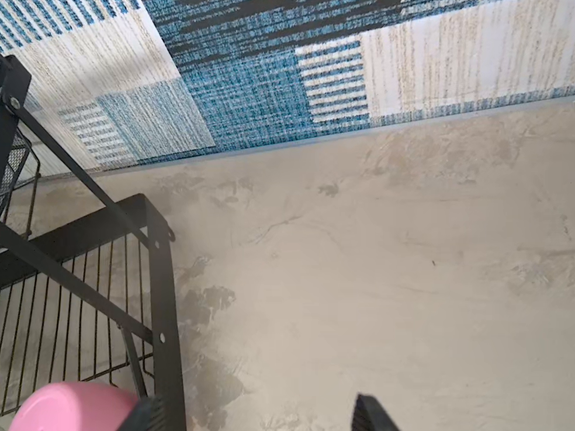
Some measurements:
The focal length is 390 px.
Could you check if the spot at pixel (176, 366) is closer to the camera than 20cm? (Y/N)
N

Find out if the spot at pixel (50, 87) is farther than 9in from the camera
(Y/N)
Y

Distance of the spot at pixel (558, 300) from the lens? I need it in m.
0.334m

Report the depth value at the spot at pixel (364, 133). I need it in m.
0.479m

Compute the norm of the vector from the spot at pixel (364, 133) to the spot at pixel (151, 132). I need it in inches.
11.4in

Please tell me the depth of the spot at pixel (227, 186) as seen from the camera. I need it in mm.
489mm

